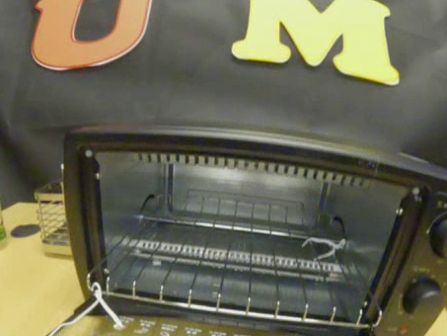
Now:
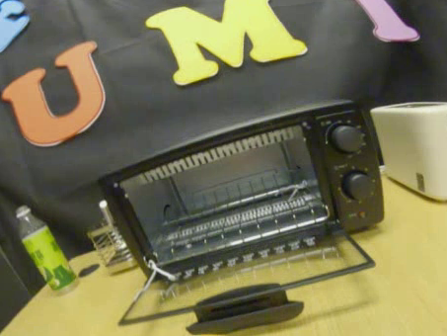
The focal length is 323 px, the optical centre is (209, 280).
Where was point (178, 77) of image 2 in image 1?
[237, 47]
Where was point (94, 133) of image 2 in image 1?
[106, 72]
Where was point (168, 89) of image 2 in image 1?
[218, 55]
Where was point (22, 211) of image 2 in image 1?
out of view
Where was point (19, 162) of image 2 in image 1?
[11, 76]
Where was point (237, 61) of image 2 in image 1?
[315, 59]
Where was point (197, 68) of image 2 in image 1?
[266, 47]
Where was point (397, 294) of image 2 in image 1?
out of view
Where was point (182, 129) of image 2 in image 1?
[210, 106]
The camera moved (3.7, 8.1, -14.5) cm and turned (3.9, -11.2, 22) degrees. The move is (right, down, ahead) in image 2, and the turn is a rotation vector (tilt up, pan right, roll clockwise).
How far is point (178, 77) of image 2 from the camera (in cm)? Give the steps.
Match in image 1: (237, 47)
Lens distortion: too large to triangulate
Estimated depth ≈ 63.0 cm
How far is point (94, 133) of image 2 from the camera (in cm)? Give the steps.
Match in image 1: (106, 72)
Lens distortion: too large to triangulate
Estimated depth ≈ 69.5 cm
